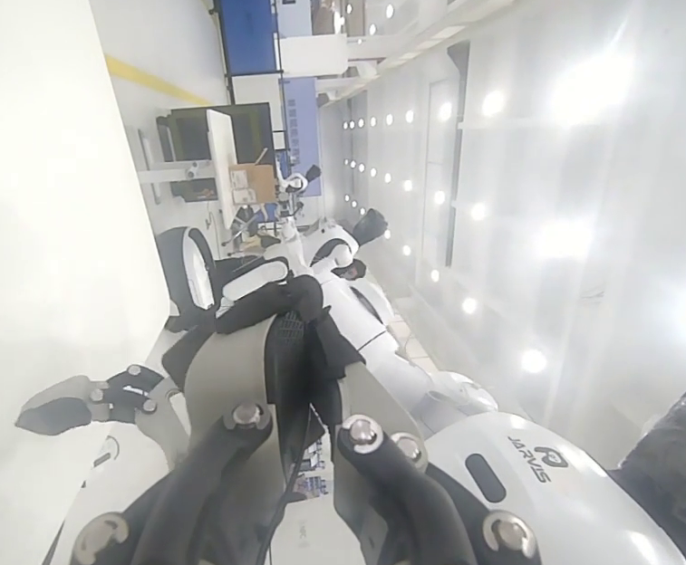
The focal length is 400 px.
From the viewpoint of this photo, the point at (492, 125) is 582 cm away.
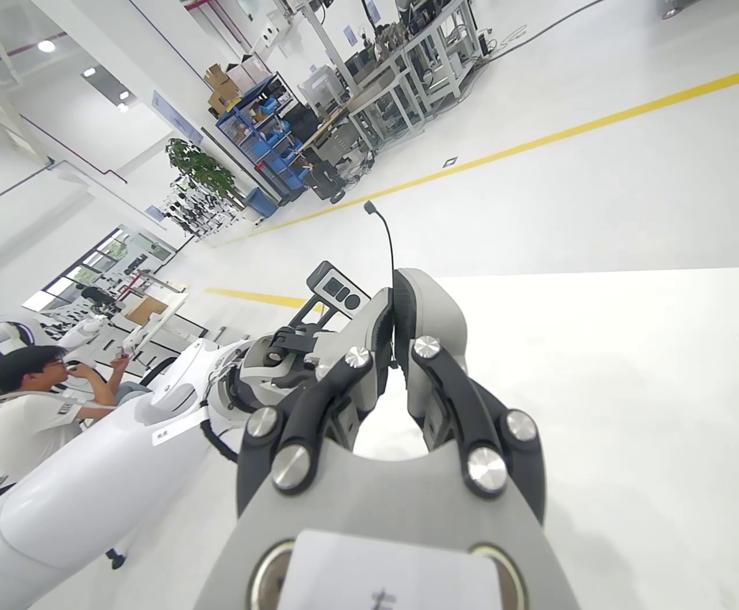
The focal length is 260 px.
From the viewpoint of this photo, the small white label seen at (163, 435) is 19 cm away.
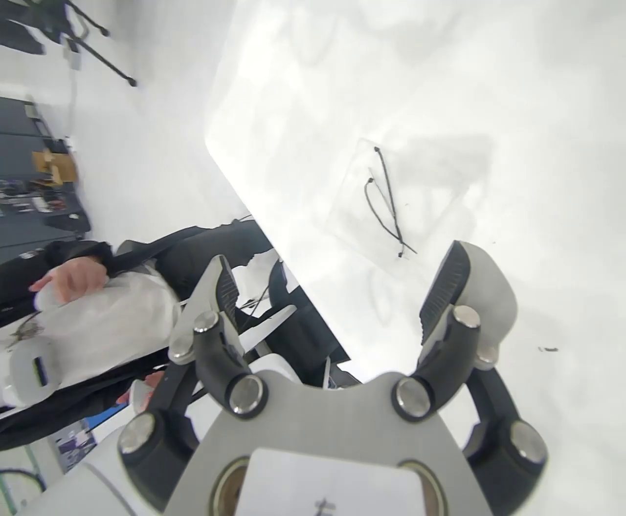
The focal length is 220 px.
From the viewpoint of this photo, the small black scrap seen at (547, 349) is 18 cm away.
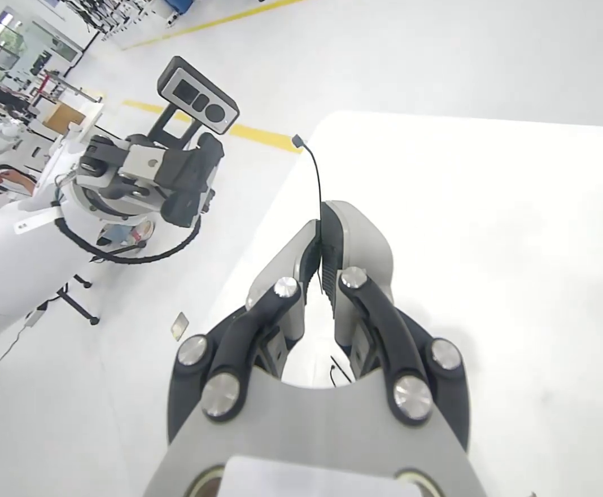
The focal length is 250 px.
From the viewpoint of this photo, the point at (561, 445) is 23 cm away.
